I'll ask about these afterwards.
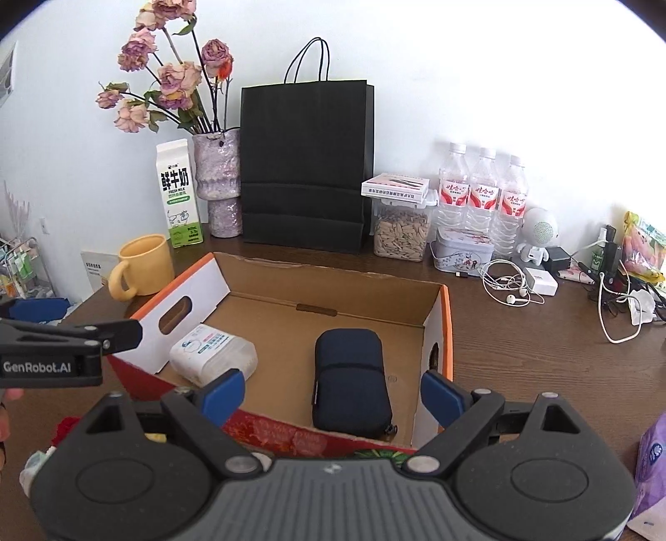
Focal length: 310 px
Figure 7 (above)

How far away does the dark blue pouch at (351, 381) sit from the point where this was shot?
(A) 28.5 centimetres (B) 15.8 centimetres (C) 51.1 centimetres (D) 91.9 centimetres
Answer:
A
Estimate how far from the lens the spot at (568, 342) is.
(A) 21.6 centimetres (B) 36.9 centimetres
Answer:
B
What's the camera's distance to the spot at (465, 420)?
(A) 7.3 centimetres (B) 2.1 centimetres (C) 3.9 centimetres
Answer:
A
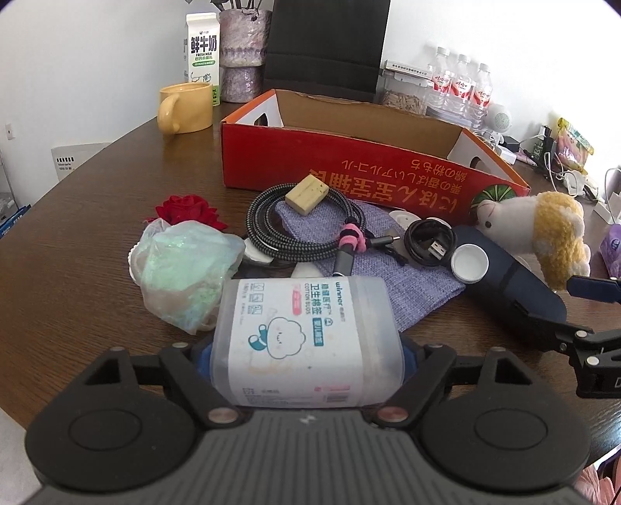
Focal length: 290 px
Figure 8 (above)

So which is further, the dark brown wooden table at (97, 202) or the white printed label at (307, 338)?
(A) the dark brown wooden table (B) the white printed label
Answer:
A
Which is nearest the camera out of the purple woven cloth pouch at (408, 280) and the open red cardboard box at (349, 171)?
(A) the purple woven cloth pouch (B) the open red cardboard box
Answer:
A
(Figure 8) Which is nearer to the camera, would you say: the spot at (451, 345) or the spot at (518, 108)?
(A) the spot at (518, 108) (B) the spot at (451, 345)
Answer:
B
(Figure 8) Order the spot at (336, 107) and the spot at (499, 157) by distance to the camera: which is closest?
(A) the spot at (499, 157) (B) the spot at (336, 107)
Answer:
A
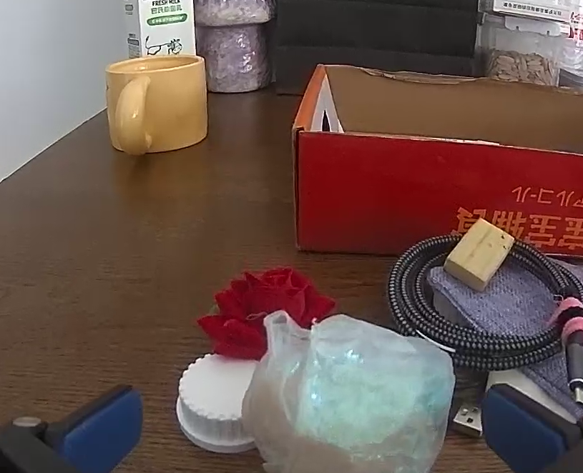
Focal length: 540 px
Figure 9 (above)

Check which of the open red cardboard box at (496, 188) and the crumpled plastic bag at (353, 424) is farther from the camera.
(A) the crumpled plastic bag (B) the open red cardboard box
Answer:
B
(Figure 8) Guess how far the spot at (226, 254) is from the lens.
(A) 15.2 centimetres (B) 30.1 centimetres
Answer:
A
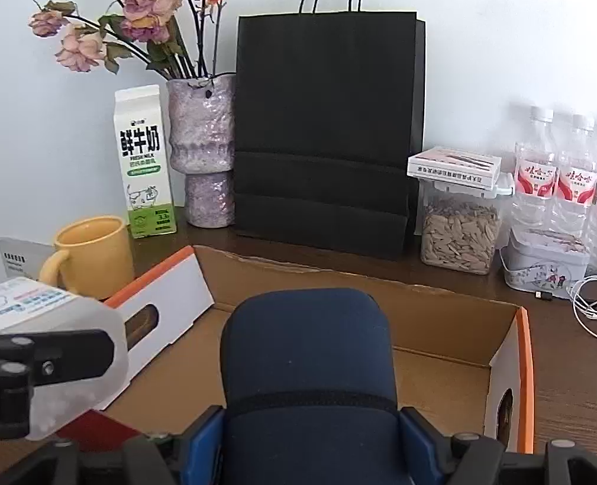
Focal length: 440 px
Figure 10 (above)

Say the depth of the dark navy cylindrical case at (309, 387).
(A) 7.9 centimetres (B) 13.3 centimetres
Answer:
B
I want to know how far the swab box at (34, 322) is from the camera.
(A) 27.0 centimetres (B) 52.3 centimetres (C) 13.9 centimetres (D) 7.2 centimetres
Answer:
C
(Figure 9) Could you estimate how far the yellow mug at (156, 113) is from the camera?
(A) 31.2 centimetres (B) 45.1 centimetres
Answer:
B
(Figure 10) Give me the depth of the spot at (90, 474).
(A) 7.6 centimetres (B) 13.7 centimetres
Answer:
A
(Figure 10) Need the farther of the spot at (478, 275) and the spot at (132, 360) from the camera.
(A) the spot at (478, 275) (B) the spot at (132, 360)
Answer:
A
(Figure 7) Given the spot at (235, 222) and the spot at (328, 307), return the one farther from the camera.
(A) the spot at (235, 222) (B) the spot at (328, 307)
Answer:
A
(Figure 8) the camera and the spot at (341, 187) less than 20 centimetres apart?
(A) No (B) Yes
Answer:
A
